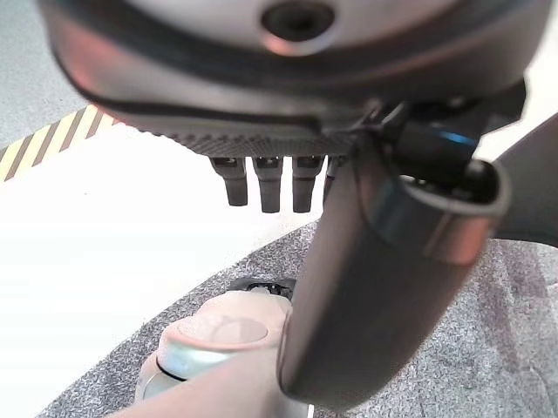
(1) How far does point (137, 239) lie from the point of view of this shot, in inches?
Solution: ~19.9 inches
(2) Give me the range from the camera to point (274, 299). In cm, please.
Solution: ~30.2 centimetres
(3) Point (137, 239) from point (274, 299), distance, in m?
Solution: ~0.345 metres
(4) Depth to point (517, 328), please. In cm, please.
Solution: ~50.2 centimetres
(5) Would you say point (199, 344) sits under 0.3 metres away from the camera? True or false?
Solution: true
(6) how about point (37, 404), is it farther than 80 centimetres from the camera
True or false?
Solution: false
